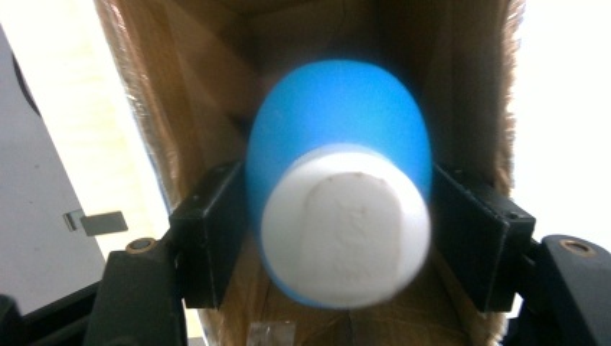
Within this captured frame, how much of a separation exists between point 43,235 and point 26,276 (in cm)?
20.4

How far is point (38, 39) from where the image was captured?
261 mm

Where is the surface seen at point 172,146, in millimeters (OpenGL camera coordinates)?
(-40, 8, -93)

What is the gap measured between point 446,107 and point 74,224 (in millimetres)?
393

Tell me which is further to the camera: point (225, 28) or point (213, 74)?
point (225, 28)

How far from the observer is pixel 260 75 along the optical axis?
0.227 metres

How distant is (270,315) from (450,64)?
4.48 inches

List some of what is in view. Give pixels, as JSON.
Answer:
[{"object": "white cap", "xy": [339, 179]}]

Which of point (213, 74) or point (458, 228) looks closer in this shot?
point (458, 228)

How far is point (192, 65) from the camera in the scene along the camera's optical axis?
116 millimetres

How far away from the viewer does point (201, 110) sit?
11.8 cm

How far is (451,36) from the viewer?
0.104 meters

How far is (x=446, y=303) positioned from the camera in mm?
116

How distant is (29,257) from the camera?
1.125 m

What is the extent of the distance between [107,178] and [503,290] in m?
0.324

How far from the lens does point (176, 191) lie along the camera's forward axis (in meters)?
0.082

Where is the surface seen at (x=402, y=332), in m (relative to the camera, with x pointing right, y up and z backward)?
(0.039, -0.064, -0.126)

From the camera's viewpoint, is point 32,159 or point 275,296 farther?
point 32,159
